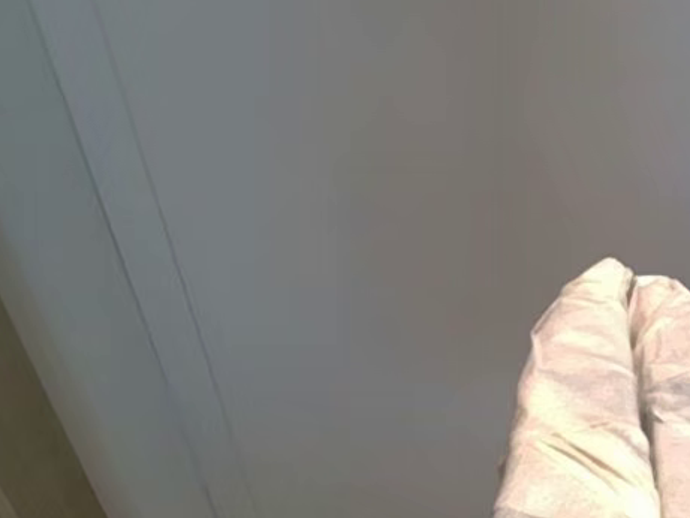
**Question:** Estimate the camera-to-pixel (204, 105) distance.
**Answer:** 27.3 inches

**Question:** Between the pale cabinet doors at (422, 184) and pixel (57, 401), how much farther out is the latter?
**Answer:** 5.1 inches

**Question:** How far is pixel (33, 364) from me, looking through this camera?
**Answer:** 30.0 inches

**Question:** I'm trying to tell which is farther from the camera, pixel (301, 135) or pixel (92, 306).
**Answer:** pixel (92, 306)

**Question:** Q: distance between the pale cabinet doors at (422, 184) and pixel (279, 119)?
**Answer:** 4.0 inches

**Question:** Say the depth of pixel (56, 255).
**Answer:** 29.9 inches

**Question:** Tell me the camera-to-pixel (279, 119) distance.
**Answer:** 26.6 inches

